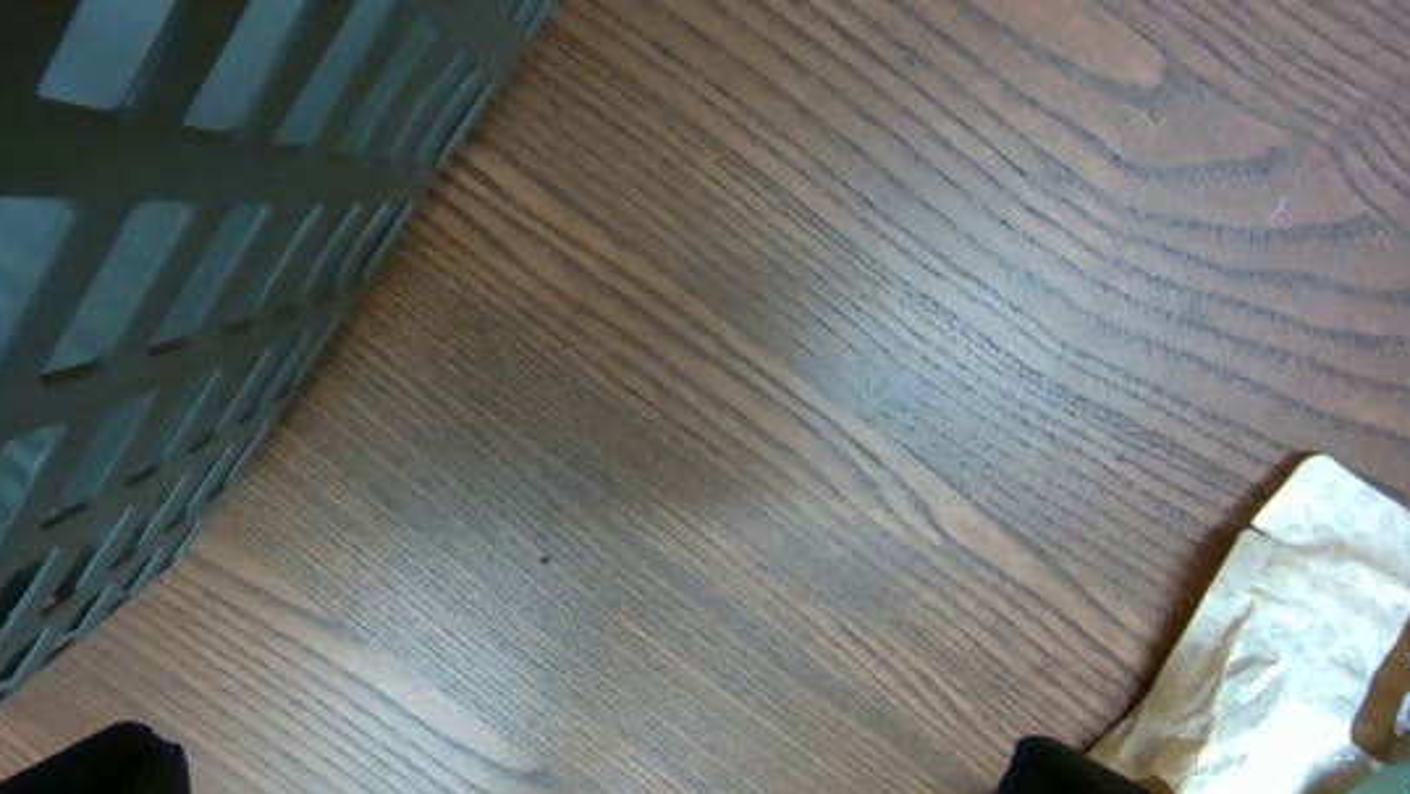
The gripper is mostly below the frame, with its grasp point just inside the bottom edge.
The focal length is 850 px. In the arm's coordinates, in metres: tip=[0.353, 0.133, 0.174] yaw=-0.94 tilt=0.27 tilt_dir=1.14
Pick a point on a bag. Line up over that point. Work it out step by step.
Bag: pixel (1288, 685)
Going straight down, the gripper lands at: (658, 455)
Offset right in the picture ≈ 0.192 m
Offset up in the picture ≈ -0.062 m
Picture right, in the arm's axes = (cos(yaw), sin(yaw)) = (cos(-0.94), sin(-0.94)) = (0.590, -0.808)
Picture up, in the arm's axes = (-sin(yaw), cos(yaw)) = (0.808, 0.590)
Move = offset right · picture right + offset up · picture up = 0.192 · (0.590, -0.808) + (-0.062) · (0.808, 0.590) = (0.063, -0.192) m
New position = tip + move = (0.353, 0.133) + (0.063, -0.192) = (0.416, -0.059) m
Distance to move = √(0.063² + (-0.192)²) = 0.202 m
Lined up before moving (within 0.02 m)? 0.202 ≥ 0.02, so no
